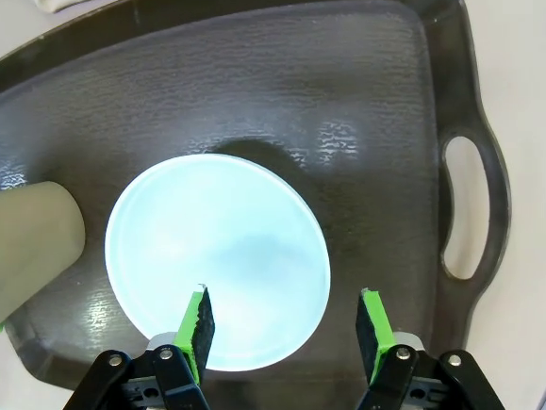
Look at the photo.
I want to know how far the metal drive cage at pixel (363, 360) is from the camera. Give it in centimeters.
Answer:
Not in view.
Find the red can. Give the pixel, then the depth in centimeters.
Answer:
Can't see any red can.
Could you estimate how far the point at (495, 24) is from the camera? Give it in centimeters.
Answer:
15.9cm.
